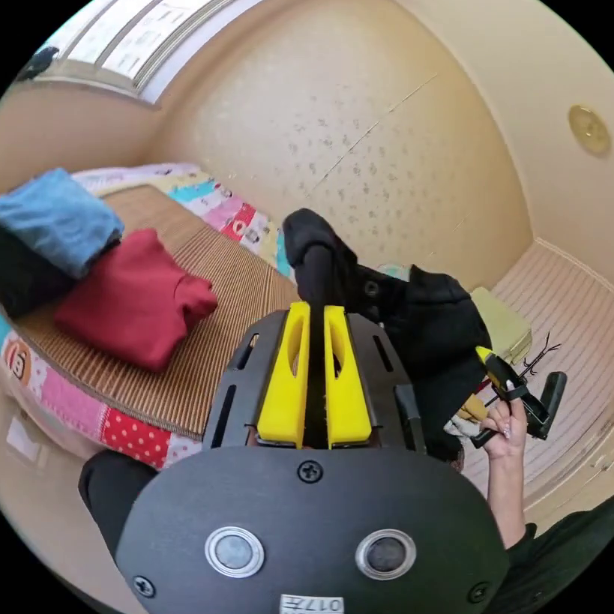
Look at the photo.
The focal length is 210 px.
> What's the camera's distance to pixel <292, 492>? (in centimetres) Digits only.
4.2
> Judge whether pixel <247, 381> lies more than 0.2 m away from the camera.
nope
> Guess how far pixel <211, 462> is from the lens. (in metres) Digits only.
0.048
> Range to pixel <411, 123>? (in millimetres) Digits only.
1060
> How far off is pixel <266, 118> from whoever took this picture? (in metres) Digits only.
1.056
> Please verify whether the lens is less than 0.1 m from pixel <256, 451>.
yep
